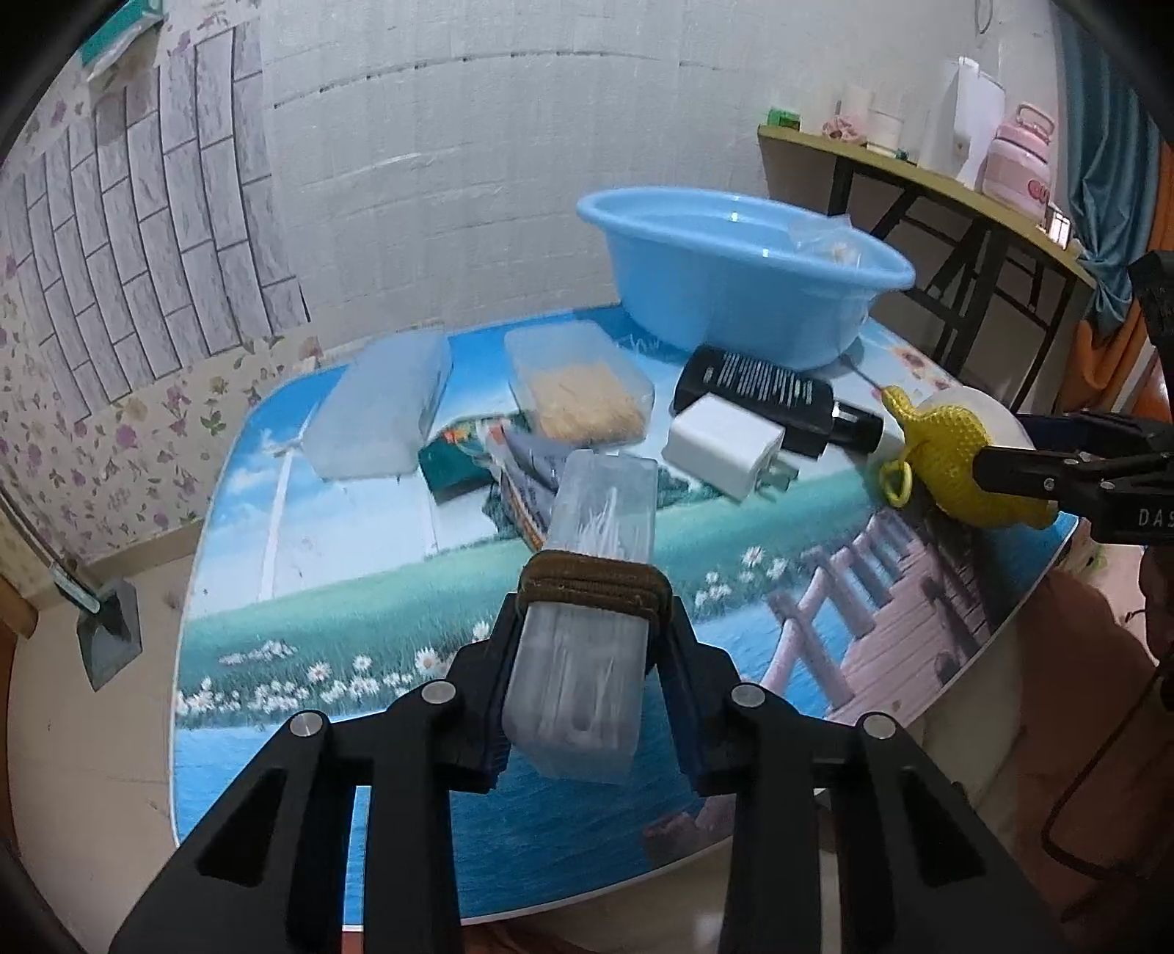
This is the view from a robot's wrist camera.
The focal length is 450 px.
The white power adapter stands 1.0 inches high.
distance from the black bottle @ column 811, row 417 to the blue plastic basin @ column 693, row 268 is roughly 4.1 inches
